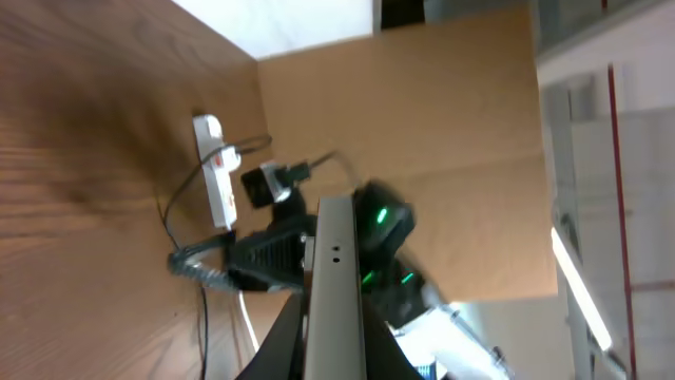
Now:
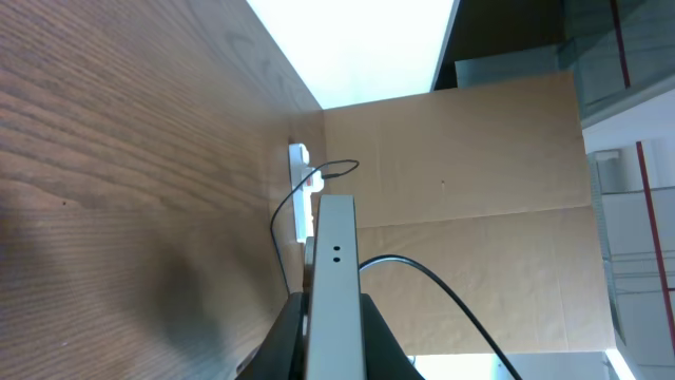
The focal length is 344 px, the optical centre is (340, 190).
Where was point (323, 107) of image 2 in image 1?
[255, 57]
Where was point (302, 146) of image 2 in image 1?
[209, 118]
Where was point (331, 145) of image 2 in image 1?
[266, 100]
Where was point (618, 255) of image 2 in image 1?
[582, 181]
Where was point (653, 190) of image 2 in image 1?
[619, 116]
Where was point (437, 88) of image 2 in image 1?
[384, 26]
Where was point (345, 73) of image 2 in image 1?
[263, 20]
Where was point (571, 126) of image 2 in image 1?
[525, 67]
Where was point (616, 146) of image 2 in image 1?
[587, 71]
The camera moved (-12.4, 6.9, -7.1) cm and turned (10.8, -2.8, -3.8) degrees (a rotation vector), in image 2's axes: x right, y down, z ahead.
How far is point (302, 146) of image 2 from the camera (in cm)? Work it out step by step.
Match in image 1: (209, 118)
Lens distortion: small
Without the rotation = (209, 118) rotated by (-10.8, 2.8, 3.8) degrees = (233, 177)
Disparity in x = 233 - 302 = -69 px
Pixels from centre = 233 - 340 = -107 px
Depth = (focal length * move right - pixels from centre * move ahead) / disparity = (344 * (-12.4) - (-107) * (-7.1)) / (-69) = (-4265.6 - 759.7) / (-69) = -5025.3 / (-69) = 72.8 cm
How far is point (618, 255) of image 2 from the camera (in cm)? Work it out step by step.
Match in image 1: (582, 181)
Lens distortion: small
Without the rotation = (582, 181) rotated by (-10.8, 2.8, 3.8) degrees = (611, 265)
Disparity in y = 265 - 255 = 10 px
Pixels from centre = 265 - 190 = 75 px
Depth = (focal length * move down - pixels from centre * move ahead) / disparity = (344 * 6.9 - 75 * (-7.1)) / 10 = (2373.6 - (-532.5)) / 10 = 2906.1 / 10 = 290.6 cm
